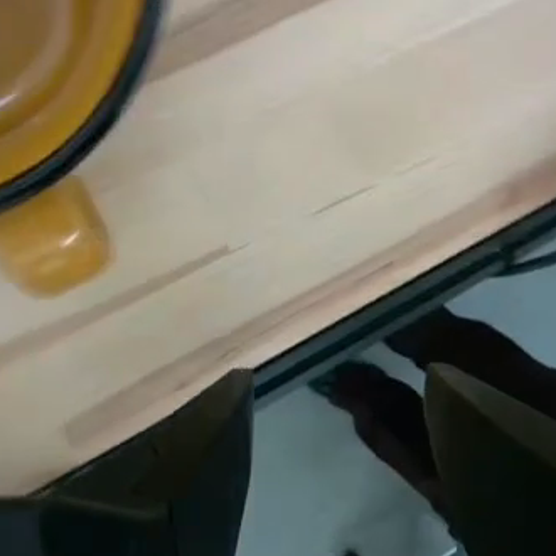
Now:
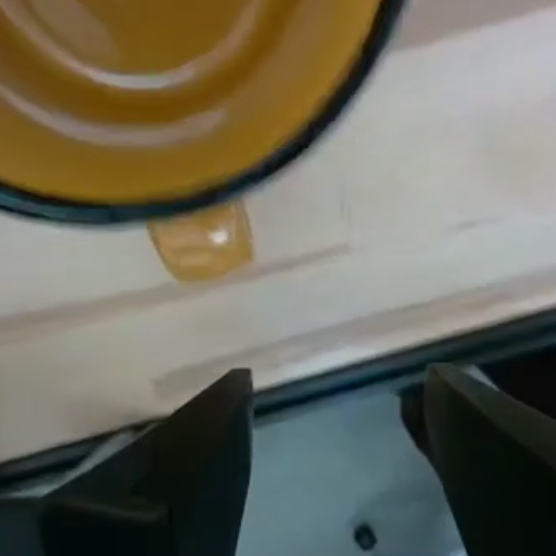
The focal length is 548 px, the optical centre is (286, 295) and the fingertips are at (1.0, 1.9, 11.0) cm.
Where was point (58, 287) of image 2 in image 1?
out of view
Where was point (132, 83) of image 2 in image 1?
out of view
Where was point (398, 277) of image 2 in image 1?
[282, 268]
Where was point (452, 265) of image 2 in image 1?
[330, 245]
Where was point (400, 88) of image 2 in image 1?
[226, 88]
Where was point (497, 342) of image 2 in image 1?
[395, 312]
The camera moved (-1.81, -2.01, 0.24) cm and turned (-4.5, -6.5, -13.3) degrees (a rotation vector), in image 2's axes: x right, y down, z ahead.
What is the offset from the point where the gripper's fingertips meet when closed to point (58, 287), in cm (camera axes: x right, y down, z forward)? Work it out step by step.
Match in image 1: out of view, so can't triangulate
Estimated depth ~ 21.3 cm
Right of the camera = (x - centre x) * depth / focal length = (58 - 286) * 21.3 / 548 = -8.9 cm
Down from the camera = (y - centre y) * depth / focal length = (287 - 295) * 21.3 / 548 = -0.3 cm
From the fingertips = (right, down, depth) - fingertips = (-8.9, -0.3, 21.3) - (1.0, 1.9, 11.0) = (-9.9, -2.2, 10.3) cm
Between the fingers? no
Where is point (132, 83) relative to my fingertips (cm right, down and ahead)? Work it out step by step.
Match in image 1: out of view, so can't triangulate
Estimated depth ~ 17.3 cm
Right of the camera = (x - centre x) * depth / focal length = (132 - 286) * 17.3 / 548 = -4.9 cm
Down from the camera = (y - centre y) * depth / focal length = (83 - 295) * 17.3 / 548 = -6.7 cm
From the fingertips = (right, down, depth) - fingertips = (-4.9, -6.7, 17.3) - (1.0, 1.9, 11.0) = (-5.9, -8.6, 6.3) cm
Between the fingers? no
